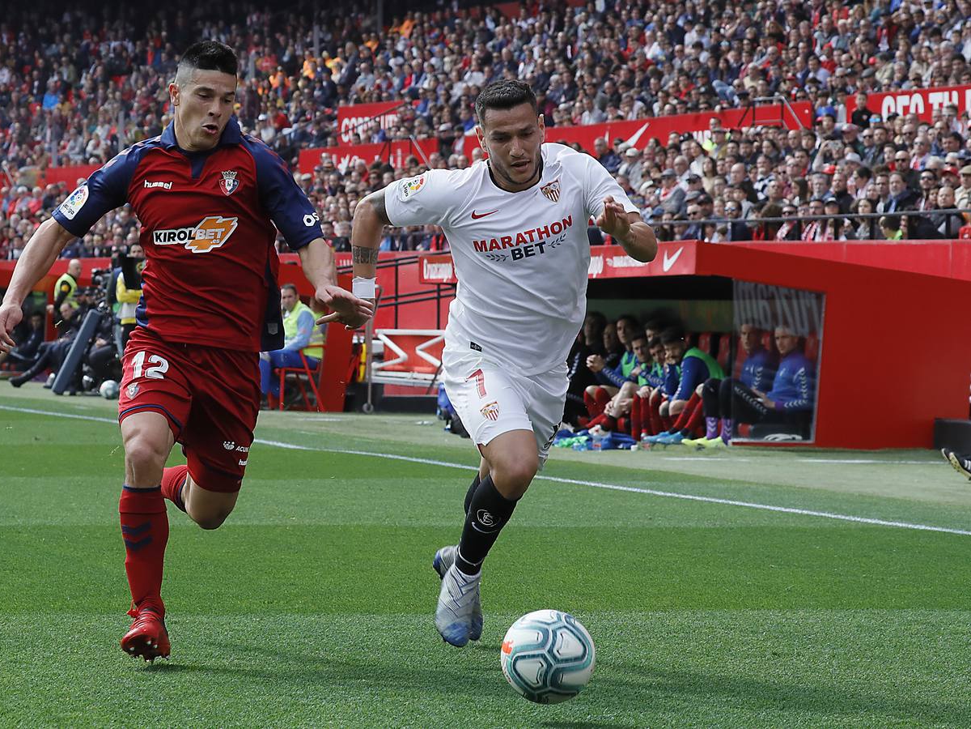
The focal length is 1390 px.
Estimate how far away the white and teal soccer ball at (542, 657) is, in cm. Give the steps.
Endpoints: (500, 657), (595, 657)
Actual span ≈ 29.1 cm
Span in pixels = 595 − 500 = 95 px
Depth = focal length × actual span / span in pixels = 1390 × 29.1 / 95 = 425.8 cm
